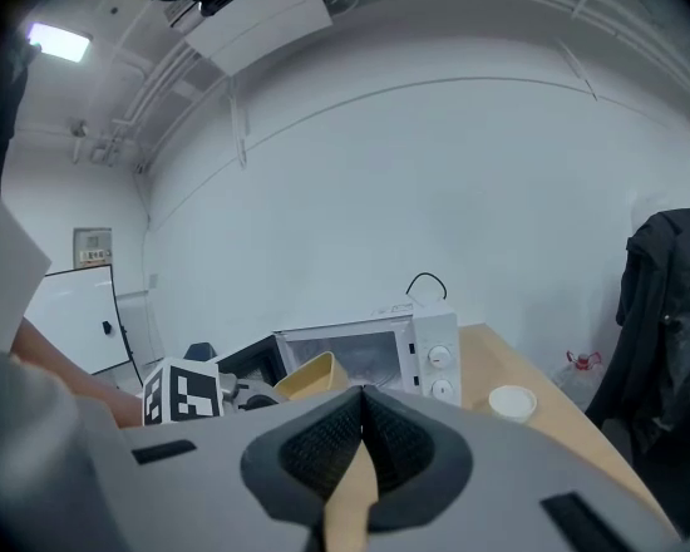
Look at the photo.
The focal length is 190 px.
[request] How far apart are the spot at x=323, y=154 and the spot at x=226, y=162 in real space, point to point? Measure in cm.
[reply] 79.3
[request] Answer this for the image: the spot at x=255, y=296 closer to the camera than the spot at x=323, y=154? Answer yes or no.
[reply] no
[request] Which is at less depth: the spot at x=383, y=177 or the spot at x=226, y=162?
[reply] spot at x=383, y=177
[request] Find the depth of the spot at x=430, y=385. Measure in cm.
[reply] 30.1
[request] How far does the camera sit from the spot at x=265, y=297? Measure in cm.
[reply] 110.3
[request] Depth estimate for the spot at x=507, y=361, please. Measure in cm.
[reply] 40.8
